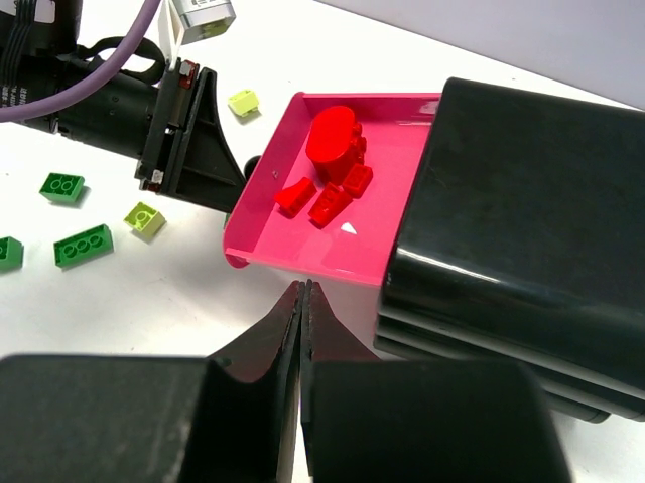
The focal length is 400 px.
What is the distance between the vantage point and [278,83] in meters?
0.561

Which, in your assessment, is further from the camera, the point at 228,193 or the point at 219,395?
the point at 228,193

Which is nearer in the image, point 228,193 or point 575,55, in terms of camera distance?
point 228,193

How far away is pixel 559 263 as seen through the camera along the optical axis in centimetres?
22.3

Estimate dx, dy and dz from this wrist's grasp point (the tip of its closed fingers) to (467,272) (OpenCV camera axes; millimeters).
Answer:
(89, -2, 76)

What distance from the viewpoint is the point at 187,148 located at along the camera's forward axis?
292mm

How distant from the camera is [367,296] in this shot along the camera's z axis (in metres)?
0.413

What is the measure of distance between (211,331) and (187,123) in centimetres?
22.2

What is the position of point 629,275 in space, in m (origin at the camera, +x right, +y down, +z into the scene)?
(0.170, 0.016, 0.216)

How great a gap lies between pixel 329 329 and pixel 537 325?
0.172 meters

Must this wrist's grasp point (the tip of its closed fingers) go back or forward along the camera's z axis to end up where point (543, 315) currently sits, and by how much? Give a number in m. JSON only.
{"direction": "forward", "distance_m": 0.067}

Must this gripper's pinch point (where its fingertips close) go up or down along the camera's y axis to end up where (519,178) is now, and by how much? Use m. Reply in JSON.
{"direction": "up", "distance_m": 0.060}

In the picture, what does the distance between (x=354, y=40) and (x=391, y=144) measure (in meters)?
0.329

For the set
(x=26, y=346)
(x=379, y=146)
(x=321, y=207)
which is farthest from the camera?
(x=26, y=346)

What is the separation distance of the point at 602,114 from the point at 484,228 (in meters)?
0.124

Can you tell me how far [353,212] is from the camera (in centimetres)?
31.9

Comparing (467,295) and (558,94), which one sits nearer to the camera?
(467,295)

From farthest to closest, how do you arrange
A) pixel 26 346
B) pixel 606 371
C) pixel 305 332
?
pixel 26 346, pixel 606 371, pixel 305 332

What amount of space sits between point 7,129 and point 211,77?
47.8cm

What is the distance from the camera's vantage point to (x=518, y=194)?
0.243 meters

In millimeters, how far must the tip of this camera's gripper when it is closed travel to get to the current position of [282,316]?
44

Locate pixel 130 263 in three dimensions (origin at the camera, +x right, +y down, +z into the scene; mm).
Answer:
(-225, 19, 459)

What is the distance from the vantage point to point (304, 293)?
0.131m

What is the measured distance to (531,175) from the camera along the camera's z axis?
0.248 meters

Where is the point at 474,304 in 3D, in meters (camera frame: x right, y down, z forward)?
(0.087, 0.033, 0.226)

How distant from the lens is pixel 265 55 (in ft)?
1.932

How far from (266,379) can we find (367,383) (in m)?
0.030
